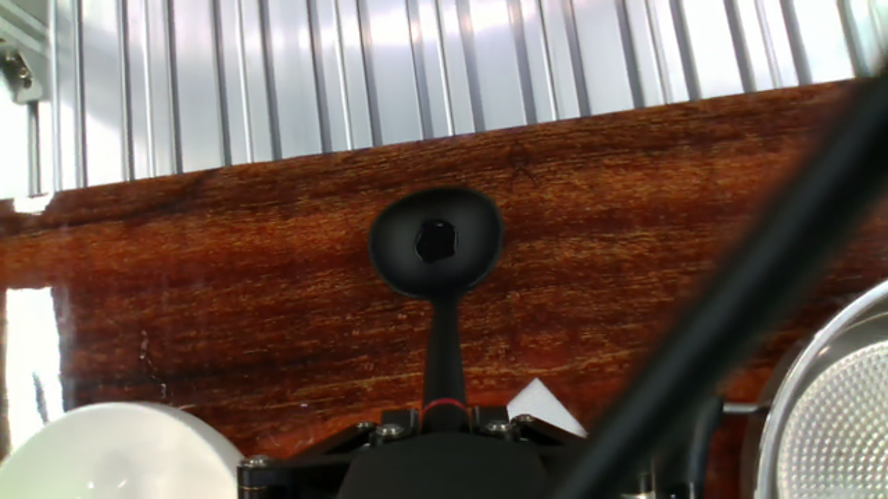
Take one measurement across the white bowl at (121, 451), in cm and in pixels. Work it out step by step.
Actual size ≈ 13.9 cm
Edges: (15, 451), (237, 451)
Apparent size = 237 - 15 = 222 px
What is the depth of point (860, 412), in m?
0.41
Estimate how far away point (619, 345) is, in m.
0.45
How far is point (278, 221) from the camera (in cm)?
48.5
